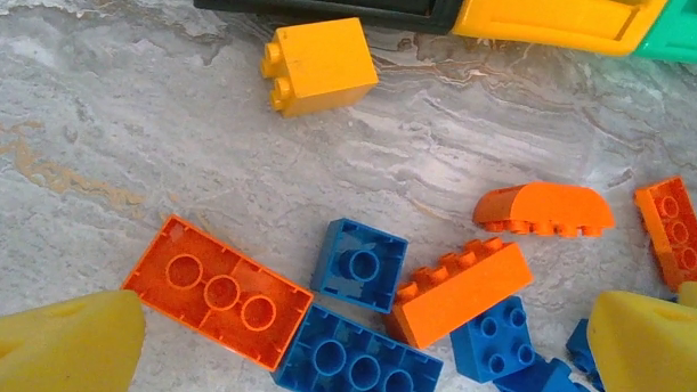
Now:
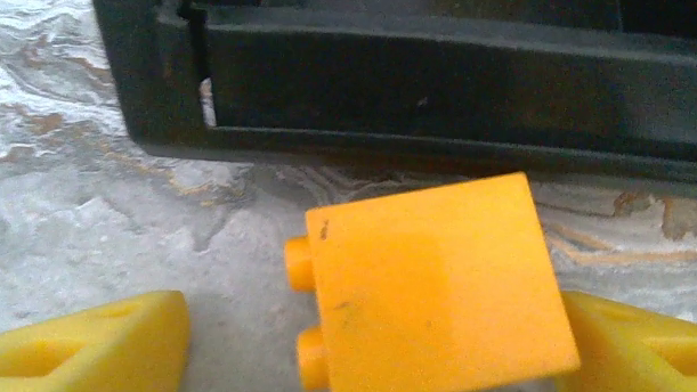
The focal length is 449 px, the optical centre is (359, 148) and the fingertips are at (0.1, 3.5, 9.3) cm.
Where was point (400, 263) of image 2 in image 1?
[315, 47]
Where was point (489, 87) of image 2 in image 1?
out of view
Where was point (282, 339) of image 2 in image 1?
[254, 102]
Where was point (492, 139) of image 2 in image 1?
[346, 3]
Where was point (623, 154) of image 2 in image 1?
[394, 11]
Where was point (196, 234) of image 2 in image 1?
[203, 57]
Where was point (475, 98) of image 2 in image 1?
out of view
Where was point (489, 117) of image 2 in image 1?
out of view
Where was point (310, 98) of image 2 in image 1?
out of view
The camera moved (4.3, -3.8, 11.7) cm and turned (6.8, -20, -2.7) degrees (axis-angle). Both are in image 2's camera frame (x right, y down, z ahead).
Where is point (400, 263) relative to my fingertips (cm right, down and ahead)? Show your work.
In image 1: (315, 47)
Lens distortion: small
Corrected for the turn = (315, 47) rotated by (-6.8, 20, 2.7) degrees = (477, 102)
Shift in y = 102 - 263 = -161 px
Pixels from centre = 102 - 148 = -46 px
Depth = (focal length · move down - pixels from centre · move ahead) / shift = (449 · (-3.8) - (-46) · 11.7) / (-161) = (-1706.2 - (-538.2)) / (-161) = -1168 / (-161) = 7.3 cm
Right of the camera = (x - centre x) · depth / focal length = (400 - 359) · 7.3 / 449 = 0.7 cm
Down from the camera = (y - centre y) · depth / focal length = (263 - 148) · 7.3 / 449 = 1.9 cm
Offset = (right, down, depth) - fingertips = (0.7, 1.9, 7.3) - (0.1, 3.5, 9.3) = (0.6, -1.6, -2.0) cm
Is that point where the fingertips would close? no
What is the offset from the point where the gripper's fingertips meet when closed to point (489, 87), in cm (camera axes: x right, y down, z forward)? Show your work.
In image 1: out of view, so can't triangulate
Depth by eye ≈ 7.4 cm
Right of the camera = (x - centre x) · depth / focal length = (489 - 359) · 7.4 / 449 = 2.1 cm
Down from the camera = (y - centre y) · depth / focal length = (87 - 148) · 7.4 / 449 = -1.0 cm
Offset = (right, down, depth) - fingertips = (2.1, -1.0, 7.4) - (0.1, 3.5, 9.3) = (2.0, -4.5, -1.9) cm
Is that point where the fingertips would close? no
